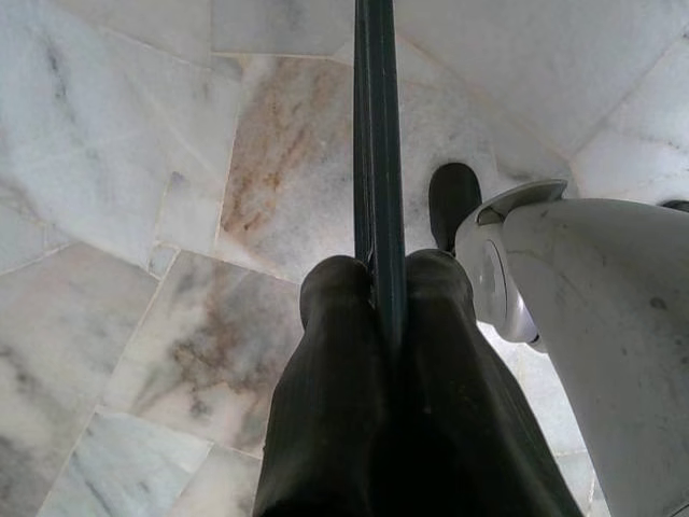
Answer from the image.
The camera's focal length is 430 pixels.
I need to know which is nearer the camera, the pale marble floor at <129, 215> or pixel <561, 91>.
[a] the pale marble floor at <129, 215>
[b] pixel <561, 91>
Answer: b
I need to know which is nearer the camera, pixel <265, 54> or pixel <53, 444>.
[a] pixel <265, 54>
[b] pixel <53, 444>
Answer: a
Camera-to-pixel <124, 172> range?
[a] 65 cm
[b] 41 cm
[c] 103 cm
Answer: a
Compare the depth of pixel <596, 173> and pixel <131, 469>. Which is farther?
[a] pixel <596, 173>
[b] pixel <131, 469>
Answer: b
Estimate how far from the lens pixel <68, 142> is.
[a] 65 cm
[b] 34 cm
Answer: a
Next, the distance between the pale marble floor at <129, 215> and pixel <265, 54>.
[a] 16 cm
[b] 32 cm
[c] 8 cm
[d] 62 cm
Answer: b
